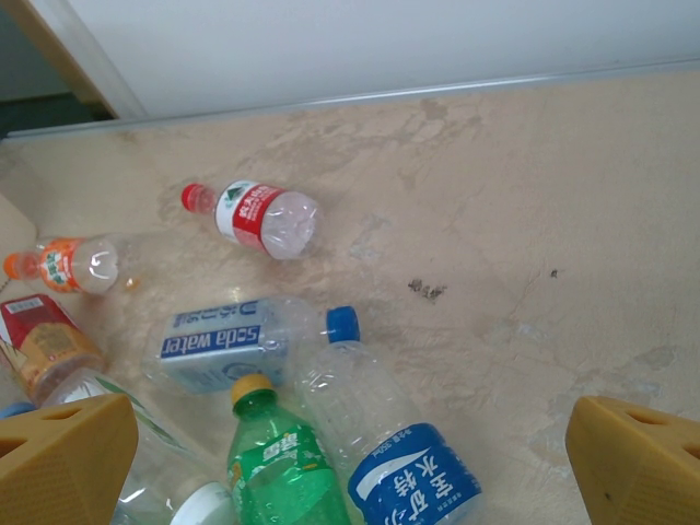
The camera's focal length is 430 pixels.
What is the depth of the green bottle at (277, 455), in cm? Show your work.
Real size ≈ 5.6 cm
Edges: (228, 469), (319, 444)
Size in the image = √((319 − 228)² + (469 − 444)²) = 94 px
Depth = focal length × real size ÷ size in the image = 430 × 5.6 ÷ 94 = 25.6 cm
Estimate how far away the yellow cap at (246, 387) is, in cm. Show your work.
Real size ≈ 2.8 cm
Edges: (231, 394), (268, 379)
Size in the image = √((268 − 231)² + (394 − 379)²) = 40 px
Depth = focal length × real size ÷ size in the image = 430 × 2.8 ÷ 40 = 30.1 cm
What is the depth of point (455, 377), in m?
0.307
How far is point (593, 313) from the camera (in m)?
0.309
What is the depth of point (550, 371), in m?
0.293
